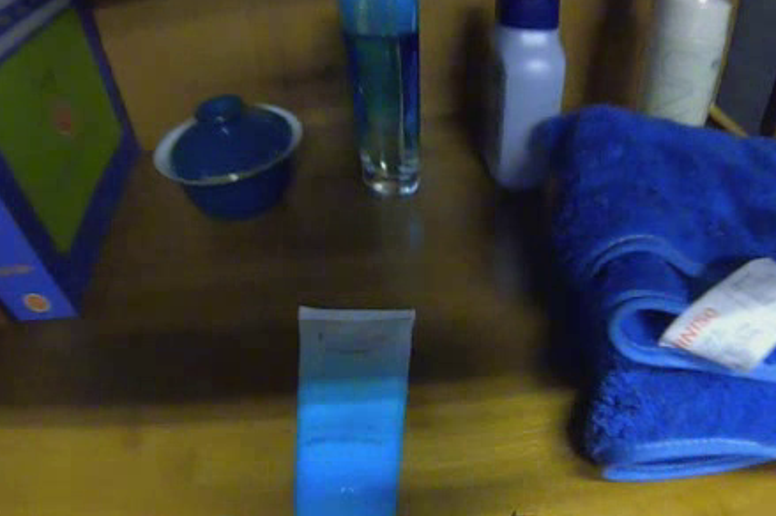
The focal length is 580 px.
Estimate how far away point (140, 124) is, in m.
0.355
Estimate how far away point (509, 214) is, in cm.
29.1
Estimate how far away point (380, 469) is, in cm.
18.6
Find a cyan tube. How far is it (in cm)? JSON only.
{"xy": [349, 336], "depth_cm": 23.9}
